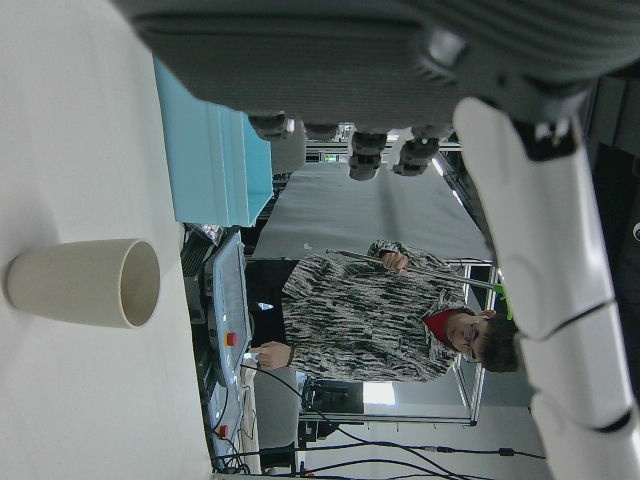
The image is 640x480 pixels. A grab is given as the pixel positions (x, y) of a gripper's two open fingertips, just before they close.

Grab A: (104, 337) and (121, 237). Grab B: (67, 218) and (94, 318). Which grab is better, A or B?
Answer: A

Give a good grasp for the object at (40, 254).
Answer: [[105, 336], [112, 230]]

